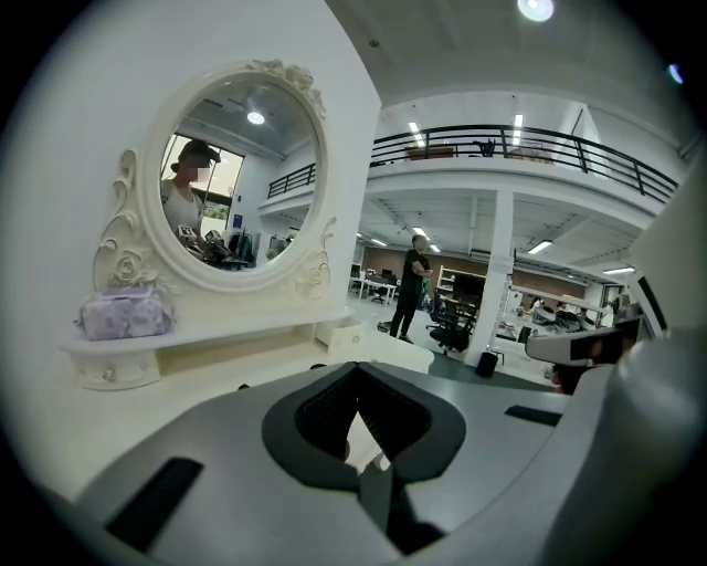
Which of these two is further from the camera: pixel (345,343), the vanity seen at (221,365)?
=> Pixel (345,343)
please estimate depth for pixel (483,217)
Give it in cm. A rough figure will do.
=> 276 cm
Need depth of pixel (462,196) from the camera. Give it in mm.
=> 2135 mm
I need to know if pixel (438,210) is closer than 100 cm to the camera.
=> No
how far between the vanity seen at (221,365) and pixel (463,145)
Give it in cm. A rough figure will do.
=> 360 cm
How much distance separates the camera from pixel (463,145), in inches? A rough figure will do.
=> 78 in
